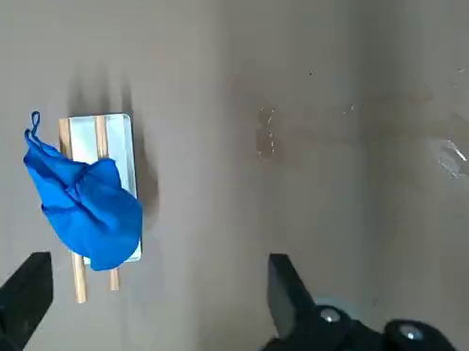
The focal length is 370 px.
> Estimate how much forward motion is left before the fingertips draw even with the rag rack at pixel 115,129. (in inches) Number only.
16.9
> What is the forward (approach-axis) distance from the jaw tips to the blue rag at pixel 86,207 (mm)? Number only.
274
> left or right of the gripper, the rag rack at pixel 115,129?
left
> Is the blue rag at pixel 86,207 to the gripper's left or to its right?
left
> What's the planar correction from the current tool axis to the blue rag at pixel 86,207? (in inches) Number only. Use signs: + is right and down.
-4.3, 2.6
